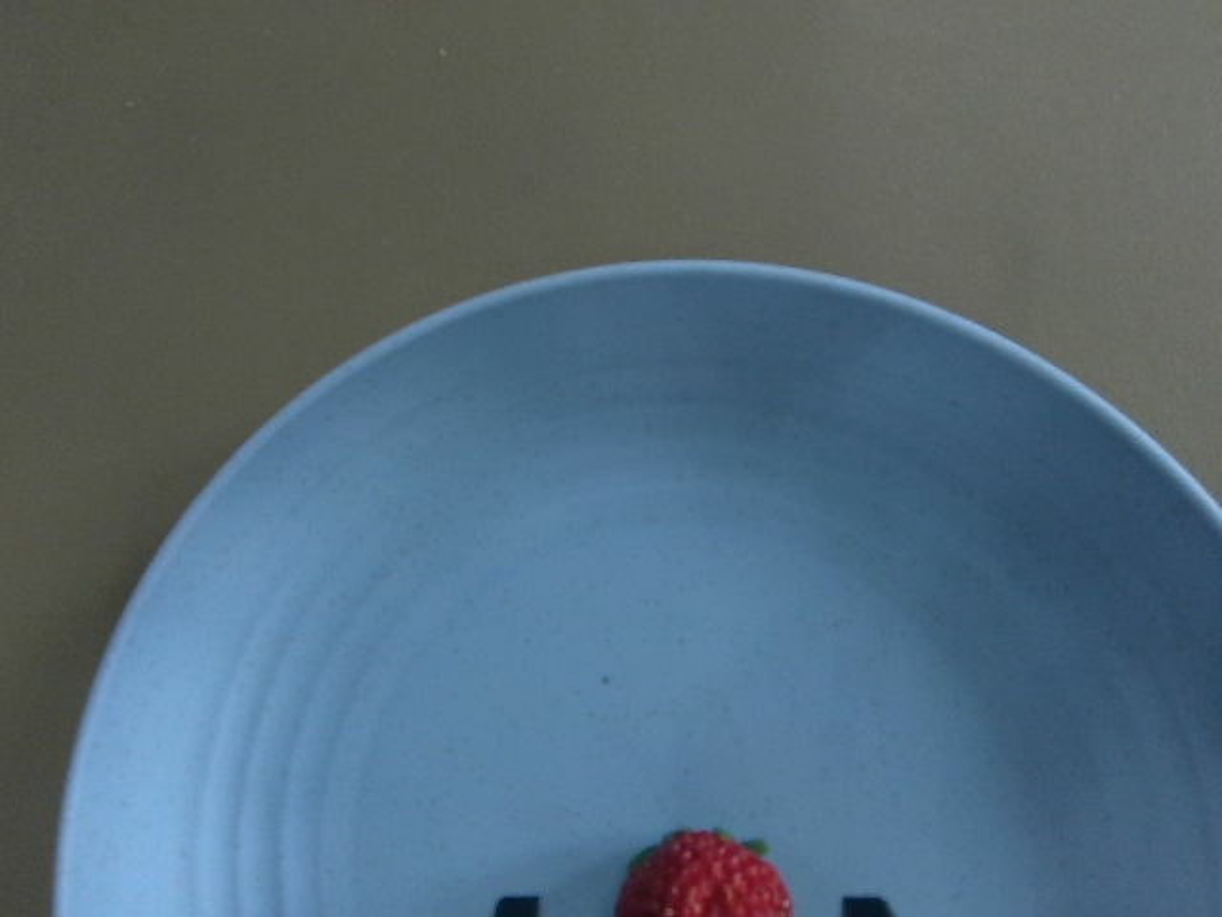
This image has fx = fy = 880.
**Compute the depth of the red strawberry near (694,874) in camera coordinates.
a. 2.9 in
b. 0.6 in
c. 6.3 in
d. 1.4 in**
c. 6.3 in

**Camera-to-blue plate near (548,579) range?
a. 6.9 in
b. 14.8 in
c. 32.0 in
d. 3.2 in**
a. 6.9 in

